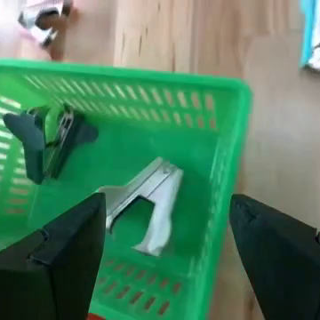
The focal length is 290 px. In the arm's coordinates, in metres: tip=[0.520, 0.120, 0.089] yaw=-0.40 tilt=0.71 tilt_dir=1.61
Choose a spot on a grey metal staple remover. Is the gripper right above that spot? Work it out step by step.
Grey metal staple remover: pixel (146, 200)
Spot straight below the gripper: (200, 225)
Offset right in the picture: about -0.030 m
Offset up in the picture: about 0.014 m
Picture right, in the arm's axes = (cos(yaw), sin(yaw)) = (cos(-0.40), sin(-0.40)) = (0.921, -0.389)
Picture up, in the arm's axes = (-sin(yaw), cos(yaw)) = (0.389, 0.921)
Move = offset right * picture right + offset up * picture up = -0.030 * (0.921, -0.389) + 0.014 * (0.389, 0.921) = (-0.022, 0.025) m
Target = tip + move = (0.520, 0.120) + (-0.022, 0.025) = (0.498, 0.145) m
Length of the move = sqrt((-0.022)^2 + 0.025^2) = 0.033 m
Lined up (within 0.02 m)? 0.033 >= 0.02, so no
